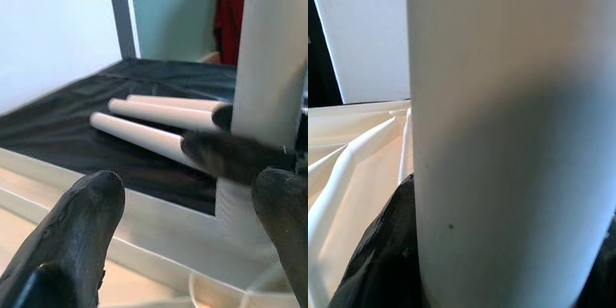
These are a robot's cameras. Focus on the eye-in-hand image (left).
Between the spot at pixel (301,190) and the spot at pixel (174,206), which is at greater depth? Answer: The spot at pixel (174,206)
What's the z-distance of the spot at pixel (136,152) from the camera, in m? Answer: ~0.417 meters
For this image, is the spot at pixel (51,219) less than 0.05 meters away from the camera? Answer yes or no. Answer: No
